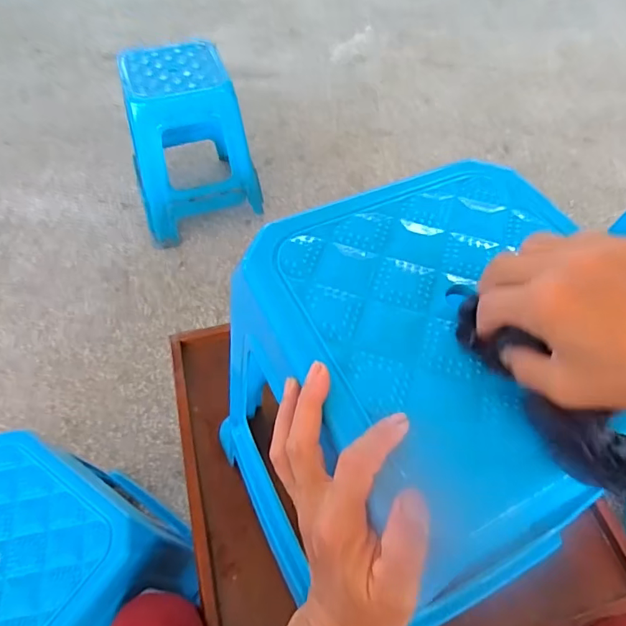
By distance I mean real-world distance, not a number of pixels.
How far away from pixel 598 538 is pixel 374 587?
576 mm

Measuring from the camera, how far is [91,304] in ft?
4.805

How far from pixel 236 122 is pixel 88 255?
0.654 m

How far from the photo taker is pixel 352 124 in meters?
2.037

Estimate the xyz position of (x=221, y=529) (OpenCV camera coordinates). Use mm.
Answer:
(-128, 303, 677)

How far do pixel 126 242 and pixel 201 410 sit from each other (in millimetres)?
1011

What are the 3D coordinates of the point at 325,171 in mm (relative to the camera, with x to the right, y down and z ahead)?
(47, -550, 1877)

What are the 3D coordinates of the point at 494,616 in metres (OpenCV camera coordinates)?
(0.238, 0.398, 0.633)

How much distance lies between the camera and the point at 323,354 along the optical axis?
0.319 m

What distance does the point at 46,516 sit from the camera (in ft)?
2.015

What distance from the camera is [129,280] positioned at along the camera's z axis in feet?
4.946

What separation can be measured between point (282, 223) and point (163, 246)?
1306mm

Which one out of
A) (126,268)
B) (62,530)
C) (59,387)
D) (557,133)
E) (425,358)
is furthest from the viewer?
(557,133)

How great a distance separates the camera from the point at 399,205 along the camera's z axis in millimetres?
405

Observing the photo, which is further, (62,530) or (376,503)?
(62,530)

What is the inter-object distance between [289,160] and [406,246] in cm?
160.5

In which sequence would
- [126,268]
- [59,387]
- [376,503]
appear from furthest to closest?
[126,268] > [59,387] > [376,503]

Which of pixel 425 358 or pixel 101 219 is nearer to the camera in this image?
pixel 425 358

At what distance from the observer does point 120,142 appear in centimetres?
192.8

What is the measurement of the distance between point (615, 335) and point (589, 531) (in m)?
0.590

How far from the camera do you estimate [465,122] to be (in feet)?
6.730

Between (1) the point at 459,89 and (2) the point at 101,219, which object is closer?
(2) the point at 101,219

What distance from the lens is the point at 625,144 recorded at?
1941 mm
